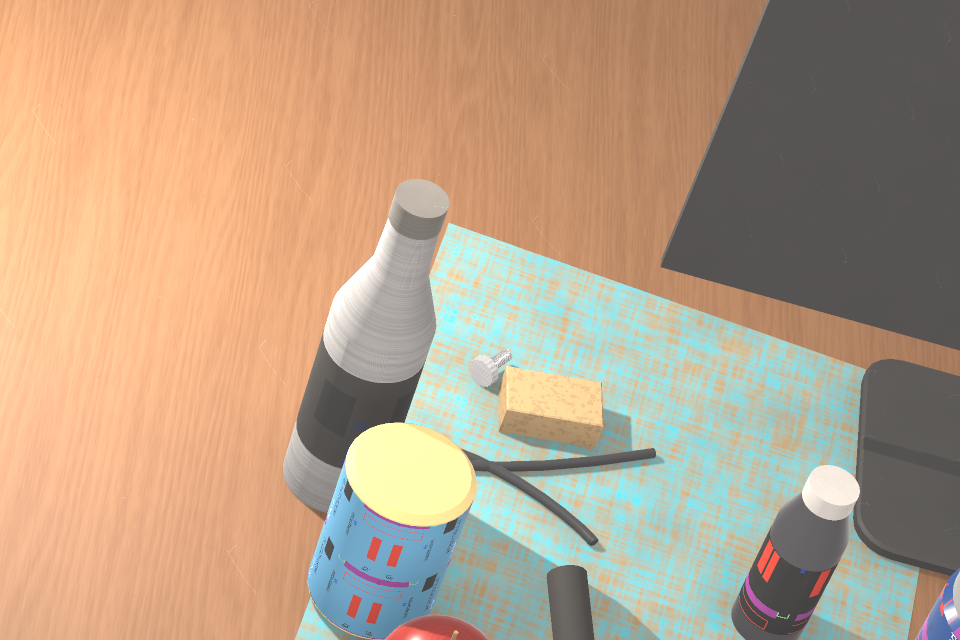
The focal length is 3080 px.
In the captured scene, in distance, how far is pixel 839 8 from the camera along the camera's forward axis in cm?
170.0

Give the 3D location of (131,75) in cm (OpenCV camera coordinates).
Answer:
(-22.9, -16.0, 201.7)

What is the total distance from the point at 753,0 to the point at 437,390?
50.1 cm

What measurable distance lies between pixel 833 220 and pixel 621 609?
260 millimetres

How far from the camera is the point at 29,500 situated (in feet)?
5.734

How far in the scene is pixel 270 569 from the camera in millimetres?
1756

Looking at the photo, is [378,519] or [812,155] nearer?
[378,519]

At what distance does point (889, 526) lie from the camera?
1.888m

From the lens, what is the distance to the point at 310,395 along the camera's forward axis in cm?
175.4

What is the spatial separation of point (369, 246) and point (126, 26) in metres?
0.239

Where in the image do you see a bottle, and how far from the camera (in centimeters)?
(797, 558), 175.1 centimeters

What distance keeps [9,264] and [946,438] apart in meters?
0.599

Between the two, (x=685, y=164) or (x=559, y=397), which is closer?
(x=559, y=397)

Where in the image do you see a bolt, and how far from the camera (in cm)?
[488,367], 188.5 cm

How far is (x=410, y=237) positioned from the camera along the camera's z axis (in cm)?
165.8

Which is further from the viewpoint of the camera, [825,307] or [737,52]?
[737,52]

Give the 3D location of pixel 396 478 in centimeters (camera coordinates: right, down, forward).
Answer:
(-4.6, 8.6, 167.8)

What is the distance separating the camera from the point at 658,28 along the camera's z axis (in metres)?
2.189

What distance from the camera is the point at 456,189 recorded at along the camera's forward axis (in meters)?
2.018
